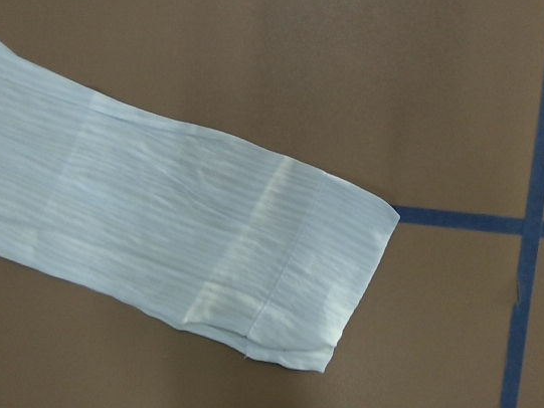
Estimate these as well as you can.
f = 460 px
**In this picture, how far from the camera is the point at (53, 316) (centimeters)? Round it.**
30 cm

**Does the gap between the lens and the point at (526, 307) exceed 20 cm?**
Yes

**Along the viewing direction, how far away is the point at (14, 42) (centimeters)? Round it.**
30 cm

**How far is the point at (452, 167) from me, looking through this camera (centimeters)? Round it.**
28 cm

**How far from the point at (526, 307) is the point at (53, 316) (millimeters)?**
293 mm

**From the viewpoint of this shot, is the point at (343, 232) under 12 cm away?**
No

